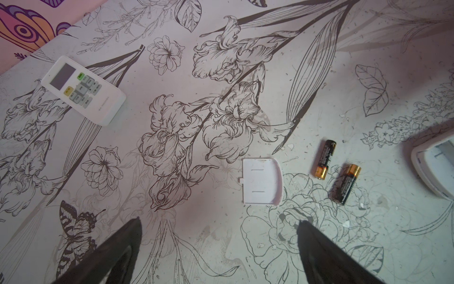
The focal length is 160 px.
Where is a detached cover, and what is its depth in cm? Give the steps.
Location: (261, 181)
Endpoints: (239, 181), (282, 181)
Apparent size = 282 - 239 = 43 px
Actual size ≈ 4.8 cm
Depth = focal length · actual size / apparent size = 160 · 4.8 / 43 = 17.9 cm
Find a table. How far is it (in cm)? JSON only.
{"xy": [368, 73], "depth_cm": 20.1}
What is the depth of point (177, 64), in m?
0.238
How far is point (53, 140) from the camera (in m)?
0.235
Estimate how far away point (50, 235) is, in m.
0.202
